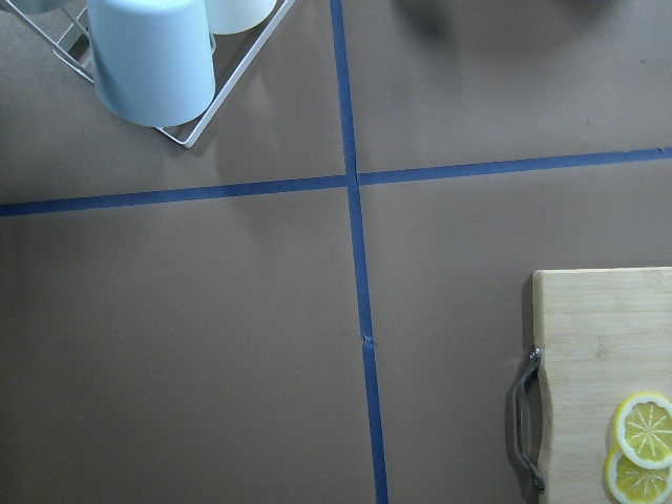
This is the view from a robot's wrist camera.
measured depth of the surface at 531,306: 16 in
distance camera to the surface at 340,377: 16 in
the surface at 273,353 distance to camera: 16 in
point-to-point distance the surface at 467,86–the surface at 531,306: 8 in
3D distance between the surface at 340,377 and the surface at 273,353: 2 in
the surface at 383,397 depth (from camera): 16 in
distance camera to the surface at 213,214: 16 in
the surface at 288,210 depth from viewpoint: 16 in
